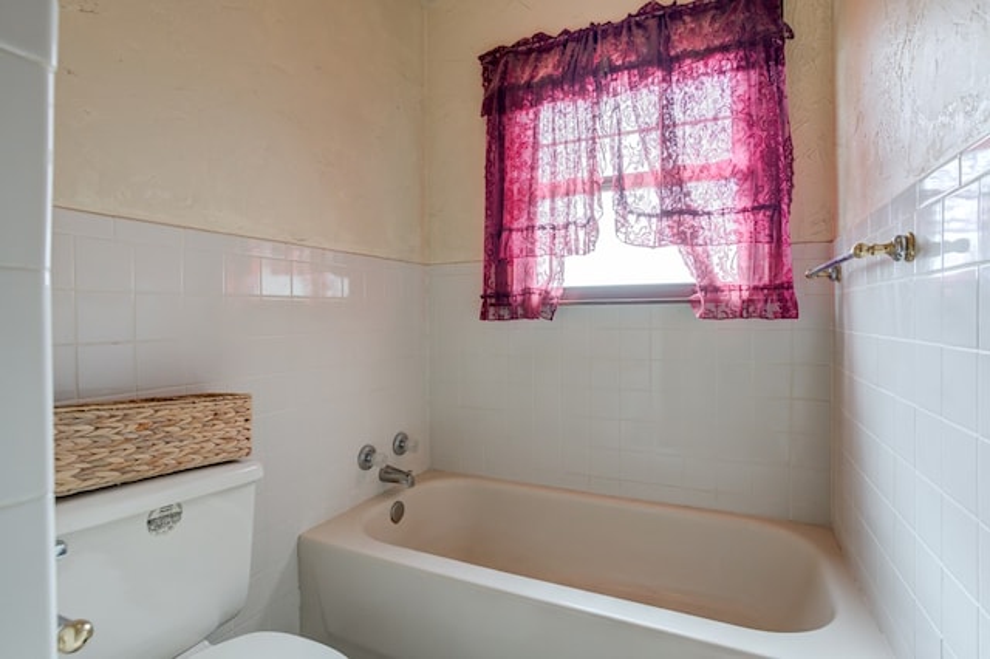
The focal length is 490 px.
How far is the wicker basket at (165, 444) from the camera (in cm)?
99.9
